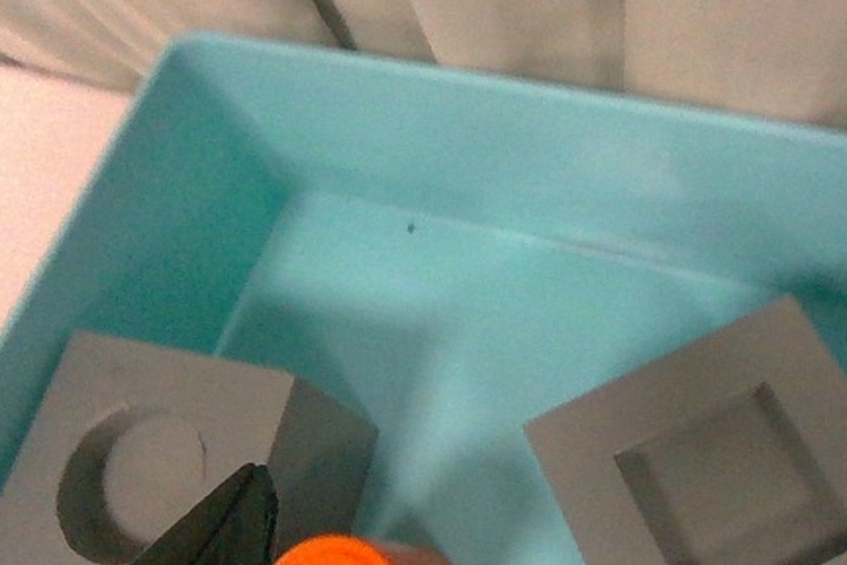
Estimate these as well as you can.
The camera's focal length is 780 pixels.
From the wrist camera's view, if the gripper slides right, is it moving toward or away from the square-recess cube at (738, 501)?
[a] toward [b] away from
a
Keeping the square-recess cube at (738, 501) visible while masking the round-recess cube at (140, 481), from which side of the image should a card slide in: left or right?
[a] left [b] right
a
